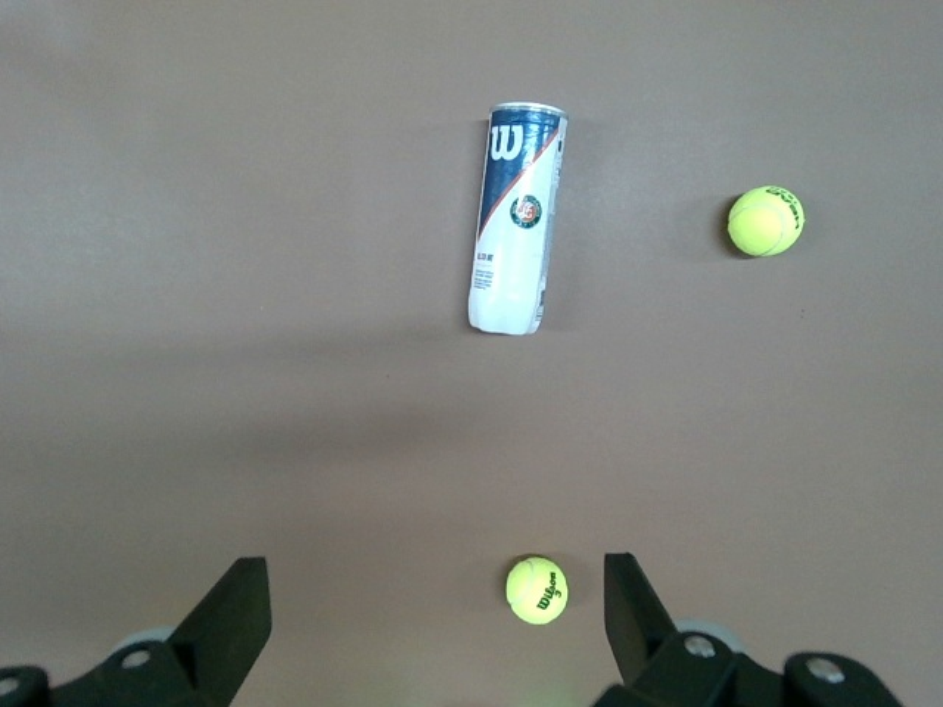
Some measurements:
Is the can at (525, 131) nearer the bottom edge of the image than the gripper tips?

No.

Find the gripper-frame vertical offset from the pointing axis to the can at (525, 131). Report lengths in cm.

22.1 cm up.

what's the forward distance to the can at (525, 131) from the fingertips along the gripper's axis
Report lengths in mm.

381 mm.

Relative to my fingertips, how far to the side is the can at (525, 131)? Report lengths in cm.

6.0 cm right.

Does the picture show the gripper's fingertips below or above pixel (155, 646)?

Above.

